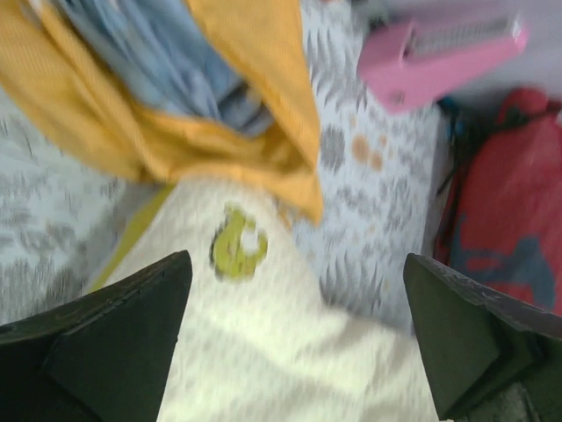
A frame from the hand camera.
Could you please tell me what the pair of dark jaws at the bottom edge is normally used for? Gripping and picking up objects
How far would I have to move to get from the point at [280, 360] to the point at [148, 114] in a straight line? Around 23.3 centimeters.
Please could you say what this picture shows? It shows a gripper's view of white, orange-yellow and blue-grey cloth on a speckled grey surface, with pink and red items nearby.
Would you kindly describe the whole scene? A white cloth with a green motif lies on a pale grey, speckled surface, below a crumpled orange-yellow cloth and some blue-grey material. A pink, box-like object is at the upper right, and something red and dark blue is at the right edge. Two dark gripper fingers reach in from the bottom corners.
